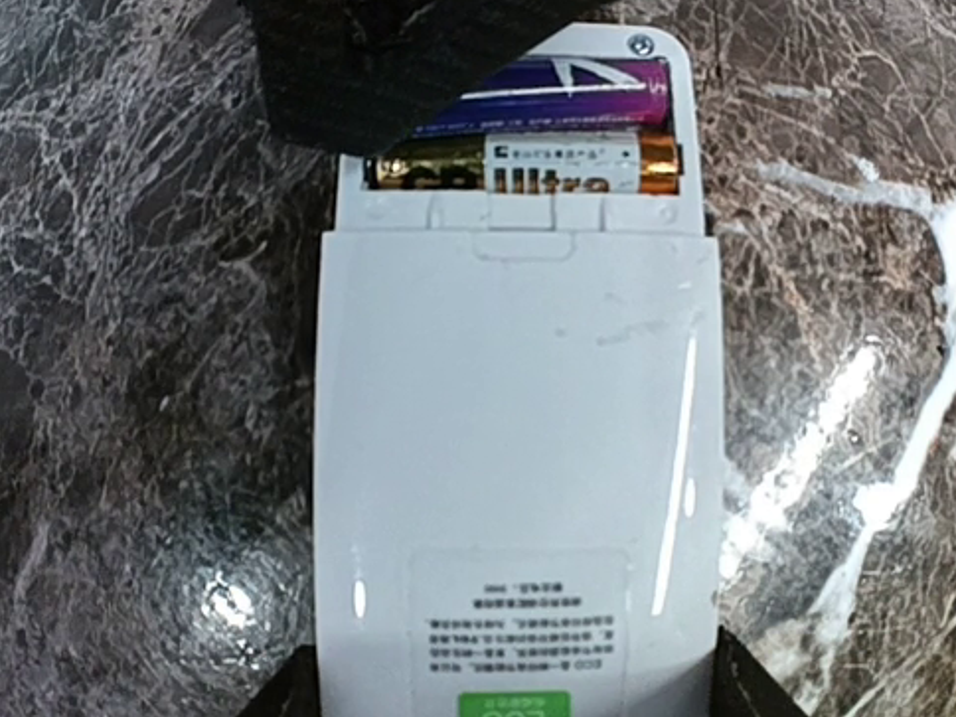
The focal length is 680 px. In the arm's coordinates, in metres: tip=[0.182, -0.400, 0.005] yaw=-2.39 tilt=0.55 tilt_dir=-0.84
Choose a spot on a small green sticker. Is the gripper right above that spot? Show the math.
Small green sticker: pixel (486, 714)
Where the gripper would land: (514, 675)
Error right in the picture ≈ -0.004 m
Error up in the picture ≈ 0.001 m
Picture right, in the arm's axes = (cos(yaw), sin(yaw)) = (cos(-2.39), sin(-2.39)) = (-0.731, -0.683)
Picture up, in the arm's axes = (-sin(yaw), cos(yaw)) = (0.683, -0.731)
Move = error right · picture right + error up · picture up = -0.004 · (-0.731, -0.683) + 0.001 · (0.683, -0.731) = (0.004, 0.002) m
New position = tip + move = (0.182, -0.400) + (0.004, 0.002) = (0.186, -0.398) m
Distance to move = √(0.004² + 0.002²) = 0.004 m
Lined up (within 0.02 m)? 0.004 < 0.02, so yes
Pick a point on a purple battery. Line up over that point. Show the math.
Purple battery: pixel (540, 95)
Where the gripper would land: (514, 675)
Error right in the picture ≈ 0.005 m
Error up in the picture ≈ 0.084 m
Picture right, in the arm's axes = (cos(yaw), sin(yaw)) = (cos(-2.39), sin(-2.39)) = (-0.731, -0.683)
Picture up, in the arm's axes = (-sin(yaw), cos(yaw)) = (0.683, -0.731)
Move = error right · picture right + error up · picture up = 0.005 · (-0.731, -0.683) + 0.084 · (0.683, -0.731) = (0.054, -0.065) m
New position = tip + move = (0.182, -0.400) + (0.054, -0.065) = (0.236, -0.465) m
Distance to move = √(0.054² + (-0.065)²) = 0.085 m
Lined up already (within 0.02 m)? 0.085 ≥ 0.02, so no
